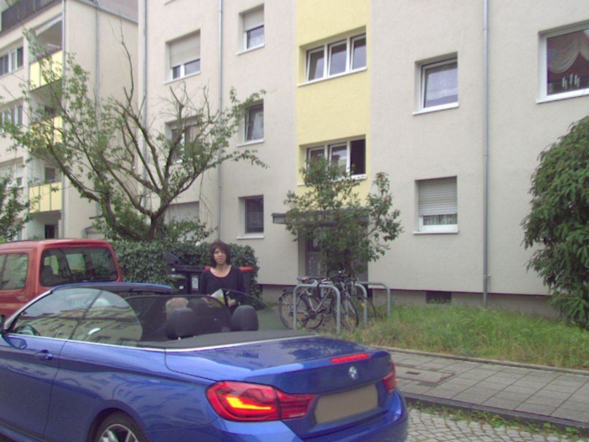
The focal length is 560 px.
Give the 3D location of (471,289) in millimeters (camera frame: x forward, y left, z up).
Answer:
(12643, -3858, -1481)

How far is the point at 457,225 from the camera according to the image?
13.2 meters

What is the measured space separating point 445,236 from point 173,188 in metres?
7.57

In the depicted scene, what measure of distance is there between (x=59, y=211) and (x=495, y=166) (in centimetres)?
1826

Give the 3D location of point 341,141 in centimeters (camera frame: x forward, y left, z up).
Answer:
(1513, -124, 204)

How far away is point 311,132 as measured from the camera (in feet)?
50.6

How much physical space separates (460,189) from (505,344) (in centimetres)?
580

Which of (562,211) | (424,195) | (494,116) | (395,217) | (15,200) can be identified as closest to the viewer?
(562,211)

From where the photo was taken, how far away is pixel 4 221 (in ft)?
69.9

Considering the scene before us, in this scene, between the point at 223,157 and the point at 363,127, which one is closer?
the point at 363,127

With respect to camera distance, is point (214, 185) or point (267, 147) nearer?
point (267, 147)

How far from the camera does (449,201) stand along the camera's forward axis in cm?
1327

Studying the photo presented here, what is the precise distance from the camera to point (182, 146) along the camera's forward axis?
15415 millimetres

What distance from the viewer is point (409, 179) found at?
13.6 m

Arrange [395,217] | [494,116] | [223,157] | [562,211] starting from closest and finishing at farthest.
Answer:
[562,211], [395,217], [494,116], [223,157]

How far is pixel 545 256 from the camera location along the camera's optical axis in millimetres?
11805

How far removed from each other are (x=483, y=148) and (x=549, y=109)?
144 cm

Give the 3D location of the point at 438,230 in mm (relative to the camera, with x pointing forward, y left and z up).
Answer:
(13412, -3329, -238)

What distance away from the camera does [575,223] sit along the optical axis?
875 centimetres

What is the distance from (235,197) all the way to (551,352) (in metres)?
11.2

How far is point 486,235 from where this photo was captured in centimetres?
1238

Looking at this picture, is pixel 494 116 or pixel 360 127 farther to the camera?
pixel 360 127

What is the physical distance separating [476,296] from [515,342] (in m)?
5.23
